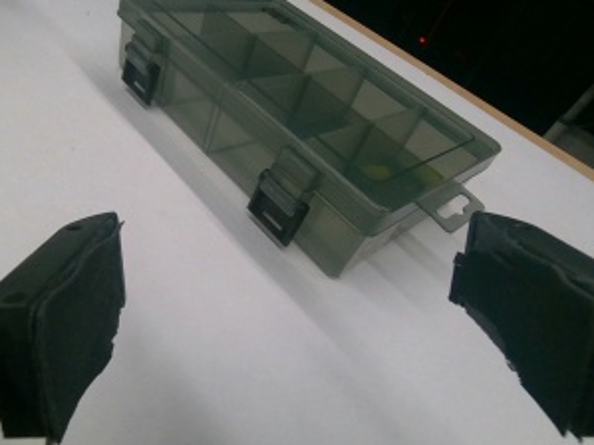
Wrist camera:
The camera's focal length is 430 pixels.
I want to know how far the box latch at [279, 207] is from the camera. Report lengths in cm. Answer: 18.8 centimeters
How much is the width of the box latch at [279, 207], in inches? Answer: 1.0 inches
